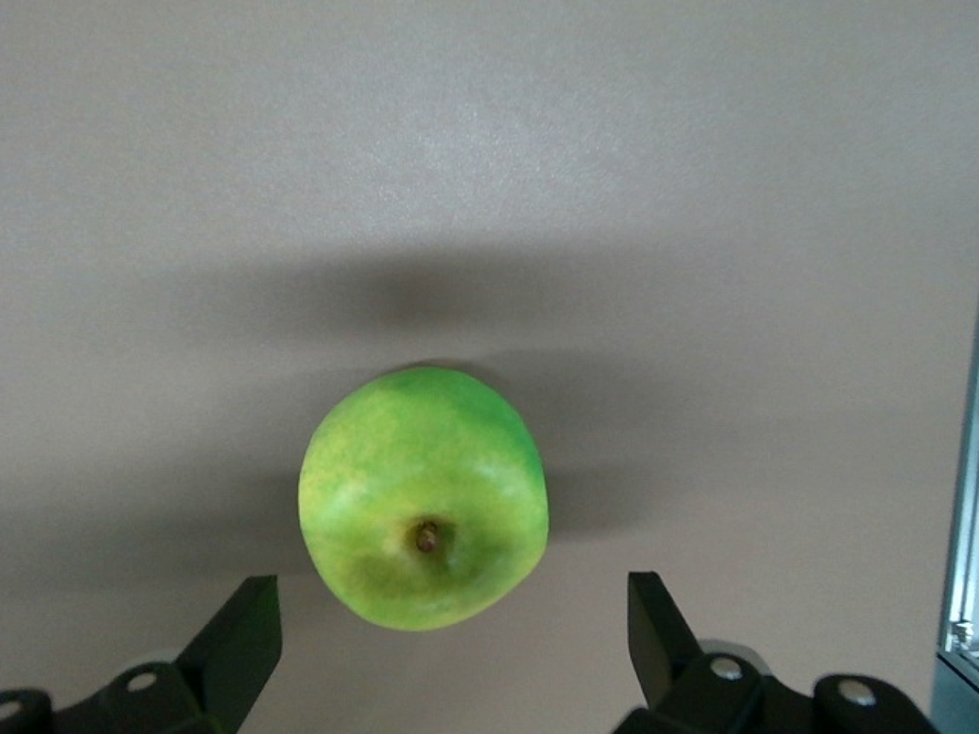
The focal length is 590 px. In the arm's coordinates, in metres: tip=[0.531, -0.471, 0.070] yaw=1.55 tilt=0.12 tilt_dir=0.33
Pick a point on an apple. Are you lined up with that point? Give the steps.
Apple: pixel (424, 517)
Where the gripper would land: (454, 561)
Offset right in the picture: about -0.009 m
Offset up in the picture: about 0.014 m
Picture right, in the arm's axes = (cos(yaw), sin(yaw)) = (cos(1.55), sin(1.55)) = (0.021, 1.000)
Picture up, in the arm's axes = (-sin(yaw), cos(yaw)) = (-1.000, 0.021)
Move = offset right * picture right + offset up * picture up = -0.009 * (0.021, 1.000) + 0.014 * (-1.000, 0.021) = (-0.014, -0.009) m
Target = tip + move = (0.531, -0.471) + (-0.014, -0.009) = (0.517, -0.480) m
Distance to move = sqrt((-0.014)^2 + (-0.009)^2) = 0.017 m
Lined up (within 0.02 m)? 0.017 < 0.02, so yes
